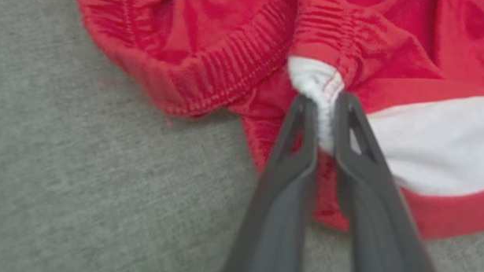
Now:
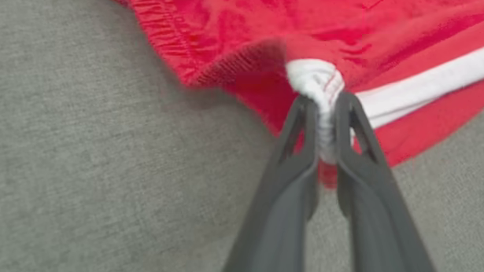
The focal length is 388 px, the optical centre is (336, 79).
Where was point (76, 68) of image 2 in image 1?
[20, 250]
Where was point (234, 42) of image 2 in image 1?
hidden
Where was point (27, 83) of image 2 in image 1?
out of view
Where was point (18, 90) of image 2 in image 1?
out of view
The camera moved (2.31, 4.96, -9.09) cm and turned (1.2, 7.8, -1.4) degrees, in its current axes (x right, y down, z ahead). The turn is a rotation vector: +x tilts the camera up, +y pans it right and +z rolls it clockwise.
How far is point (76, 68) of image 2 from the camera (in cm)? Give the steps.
Match in image 1: (20, 250)
Lens distortion: too large to triangulate
Depth by eye: about 17.6 cm
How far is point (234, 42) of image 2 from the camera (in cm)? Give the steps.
Match in image 1: hidden, so can't triangulate
Depth by eye: about 20.5 cm
